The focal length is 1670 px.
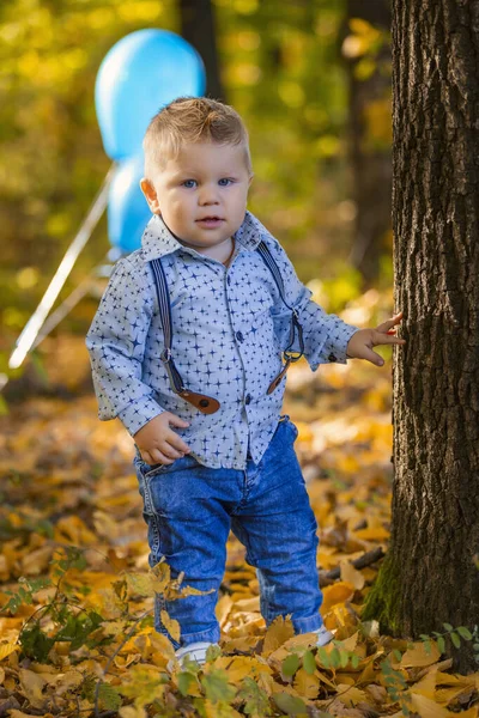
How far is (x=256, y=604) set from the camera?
18.2ft

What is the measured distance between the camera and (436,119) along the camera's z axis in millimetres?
3996

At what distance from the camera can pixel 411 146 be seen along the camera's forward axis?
4.14 metres

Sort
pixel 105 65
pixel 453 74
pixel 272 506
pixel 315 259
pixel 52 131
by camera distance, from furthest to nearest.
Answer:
pixel 315 259, pixel 52 131, pixel 105 65, pixel 272 506, pixel 453 74

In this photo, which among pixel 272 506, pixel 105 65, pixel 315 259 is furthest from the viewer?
pixel 315 259

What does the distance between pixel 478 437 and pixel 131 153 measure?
26.0 ft

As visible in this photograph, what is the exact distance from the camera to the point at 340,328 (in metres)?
4.73

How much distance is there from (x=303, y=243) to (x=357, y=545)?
25.7 m

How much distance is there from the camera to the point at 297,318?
476 centimetres

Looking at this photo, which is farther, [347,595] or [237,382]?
[347,595]

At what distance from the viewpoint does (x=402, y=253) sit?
436 cm

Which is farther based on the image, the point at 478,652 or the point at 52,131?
the point at 52,131

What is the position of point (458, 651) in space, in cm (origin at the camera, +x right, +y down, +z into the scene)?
(57, 77, 436)

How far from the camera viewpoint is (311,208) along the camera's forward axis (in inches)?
1271

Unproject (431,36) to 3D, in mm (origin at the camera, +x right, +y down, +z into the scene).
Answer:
(458, -769, 3973)

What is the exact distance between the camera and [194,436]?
440 cm

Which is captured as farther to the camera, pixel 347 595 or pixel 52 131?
pixel 52 131

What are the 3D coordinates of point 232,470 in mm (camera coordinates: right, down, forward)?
(-18, 300, 4465)

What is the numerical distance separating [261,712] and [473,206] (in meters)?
1.28

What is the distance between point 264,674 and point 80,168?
18065 millimetres

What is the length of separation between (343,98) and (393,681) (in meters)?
22.0

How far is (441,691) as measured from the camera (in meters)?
4.13

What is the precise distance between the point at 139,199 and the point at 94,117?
1080 cm
